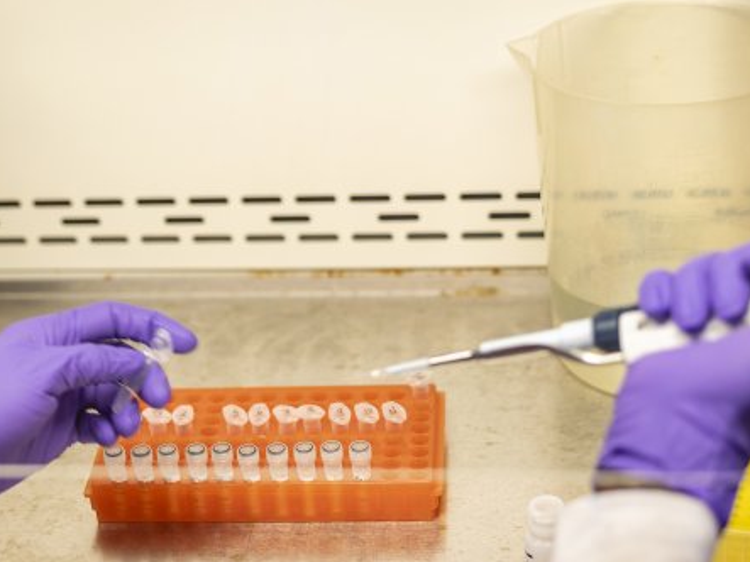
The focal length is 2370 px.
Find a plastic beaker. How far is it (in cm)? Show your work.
Pixel: (659, 143)
Opposite edges: (554, 319), (744, 7)
Apparent size = √((744 - 554)² + (319 - 7)²) = 365 px
Real size ≈ 22.7 cm
Distance from the camera = focal length × real size / apparent size = 2370 × 22.7 / 365 = 147.4 cm
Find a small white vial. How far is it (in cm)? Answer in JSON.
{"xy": [540, 540], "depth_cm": 132.8}
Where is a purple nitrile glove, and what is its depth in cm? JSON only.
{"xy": [742, 368], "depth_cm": 116.8}
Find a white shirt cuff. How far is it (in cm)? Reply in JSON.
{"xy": [637, 556], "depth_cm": 112.3}
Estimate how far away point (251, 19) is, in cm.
152.7
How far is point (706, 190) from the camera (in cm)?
145.7
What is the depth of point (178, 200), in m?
1.602
